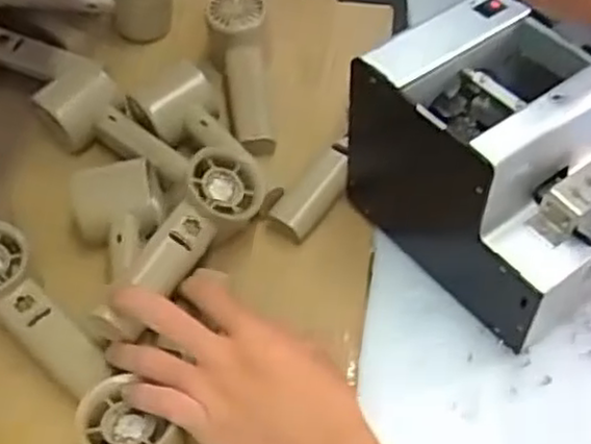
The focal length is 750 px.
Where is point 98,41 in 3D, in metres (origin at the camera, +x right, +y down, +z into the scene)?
(-0.184, -0.168, 0.719)

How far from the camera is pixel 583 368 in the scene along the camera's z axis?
0.491m

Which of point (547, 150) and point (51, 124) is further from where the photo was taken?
point (51, 124)

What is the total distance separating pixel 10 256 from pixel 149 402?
0.543 feet

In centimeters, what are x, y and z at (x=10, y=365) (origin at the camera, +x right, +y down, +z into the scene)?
(-19.7, 9.9, 52.3)

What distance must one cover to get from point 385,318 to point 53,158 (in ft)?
1.025

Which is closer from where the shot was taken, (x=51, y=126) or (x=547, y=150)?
(x=547, y=150)

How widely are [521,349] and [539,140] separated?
0.482ft

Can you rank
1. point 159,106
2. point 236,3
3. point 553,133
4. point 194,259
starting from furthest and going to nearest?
point 236,3 → point 159,106 → point 194,259 → point 553,133

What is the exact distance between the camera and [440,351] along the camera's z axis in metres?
0.506

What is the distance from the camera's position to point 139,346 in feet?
1.486

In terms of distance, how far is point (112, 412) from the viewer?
17.20 inches

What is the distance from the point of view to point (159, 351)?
0.447 metres

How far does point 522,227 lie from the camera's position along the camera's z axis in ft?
1.565

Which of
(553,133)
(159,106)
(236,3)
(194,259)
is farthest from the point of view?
(236,3)

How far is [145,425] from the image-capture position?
1.411 feet

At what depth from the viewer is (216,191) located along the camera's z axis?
1.785 ft

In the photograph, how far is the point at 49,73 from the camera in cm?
69.1

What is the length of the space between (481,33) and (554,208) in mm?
126

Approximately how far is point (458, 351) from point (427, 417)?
0.049 meters

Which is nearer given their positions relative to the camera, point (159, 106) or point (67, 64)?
point (159, 106)

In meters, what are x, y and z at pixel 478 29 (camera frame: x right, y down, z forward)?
(0.121, -0.127, 0.500)

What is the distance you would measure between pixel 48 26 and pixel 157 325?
15.38 inches
